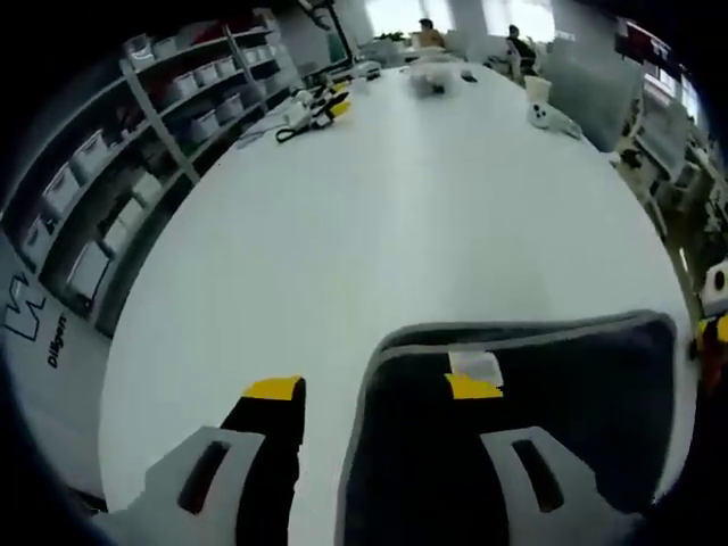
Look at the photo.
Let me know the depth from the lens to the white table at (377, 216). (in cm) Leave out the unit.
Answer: 30.2
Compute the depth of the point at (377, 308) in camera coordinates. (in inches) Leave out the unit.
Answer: 9.0
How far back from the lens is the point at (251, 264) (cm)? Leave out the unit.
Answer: 31.9
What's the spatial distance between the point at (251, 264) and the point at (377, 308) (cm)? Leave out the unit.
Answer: 20.2
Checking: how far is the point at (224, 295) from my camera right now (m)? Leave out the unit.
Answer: 0.302
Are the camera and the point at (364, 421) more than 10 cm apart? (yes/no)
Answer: Yes.
